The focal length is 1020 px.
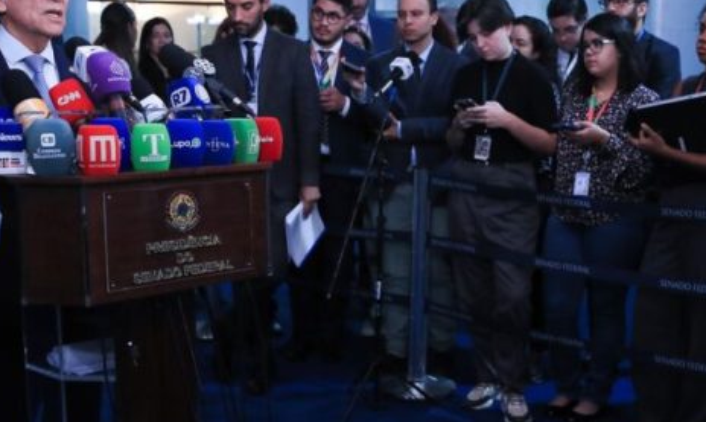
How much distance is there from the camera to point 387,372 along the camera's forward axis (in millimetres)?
4612

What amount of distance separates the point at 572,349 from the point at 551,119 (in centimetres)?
93

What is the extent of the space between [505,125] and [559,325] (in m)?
0.84

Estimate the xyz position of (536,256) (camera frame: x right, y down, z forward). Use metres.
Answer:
(0.72, 0.18, 3.98)

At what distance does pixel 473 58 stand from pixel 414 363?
4.53 feet

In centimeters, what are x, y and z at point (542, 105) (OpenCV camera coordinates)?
(76, -42, 407)

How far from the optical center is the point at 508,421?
13.2ft

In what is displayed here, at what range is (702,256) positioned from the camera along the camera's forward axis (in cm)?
343

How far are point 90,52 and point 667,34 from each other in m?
4.47

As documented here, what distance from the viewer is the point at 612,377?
411 cm

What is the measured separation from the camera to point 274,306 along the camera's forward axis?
17.5 feet

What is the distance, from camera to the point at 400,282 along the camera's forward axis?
469 cm

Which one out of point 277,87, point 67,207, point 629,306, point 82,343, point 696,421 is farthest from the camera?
point 629,306

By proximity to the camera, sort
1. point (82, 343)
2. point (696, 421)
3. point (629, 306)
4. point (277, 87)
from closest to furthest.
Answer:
point (82, 343)
point (696, 421)
point (277, 87)
point (629, 306)

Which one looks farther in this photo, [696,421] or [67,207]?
[696,421]

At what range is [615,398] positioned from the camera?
14.2 feet

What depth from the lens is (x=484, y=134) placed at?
411 centimetres

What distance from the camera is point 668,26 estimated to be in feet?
19.2

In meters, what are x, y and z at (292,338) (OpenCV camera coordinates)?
(-0.30, 0.64, 5.14)

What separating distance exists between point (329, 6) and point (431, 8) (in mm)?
539

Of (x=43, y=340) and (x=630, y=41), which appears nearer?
(x=43, y=340)

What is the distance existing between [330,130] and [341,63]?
319mm

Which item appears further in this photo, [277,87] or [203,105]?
[277,87]
